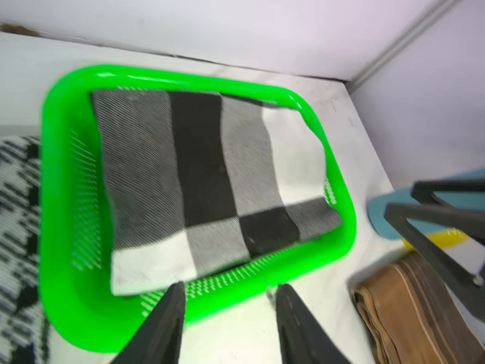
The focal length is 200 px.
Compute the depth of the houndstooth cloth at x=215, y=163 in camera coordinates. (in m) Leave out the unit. 0.260
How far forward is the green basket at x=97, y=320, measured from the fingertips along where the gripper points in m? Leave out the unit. 0.036
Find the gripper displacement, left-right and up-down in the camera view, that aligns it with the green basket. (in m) 0.111 to the left, 0.081 down
